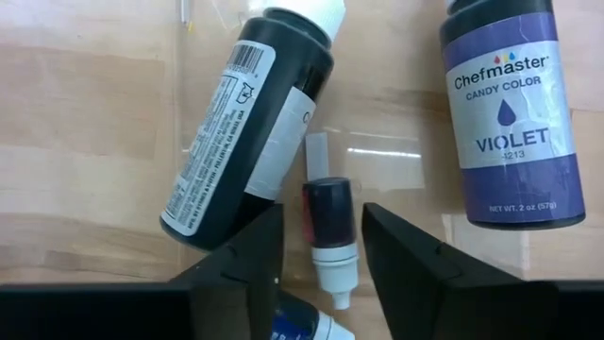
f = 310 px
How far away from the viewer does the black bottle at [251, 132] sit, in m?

The camera is 0.092 meters from the black bottle at [251, 132].

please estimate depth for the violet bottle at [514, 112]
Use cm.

Its depth is about 10.0 centimeters.

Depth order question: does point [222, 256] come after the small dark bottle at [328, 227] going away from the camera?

No.

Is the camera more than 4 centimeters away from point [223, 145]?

Yes.

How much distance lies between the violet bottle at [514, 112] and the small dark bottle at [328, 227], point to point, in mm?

About 72 millimeters.

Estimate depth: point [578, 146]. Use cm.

About 13.3 centimeters.

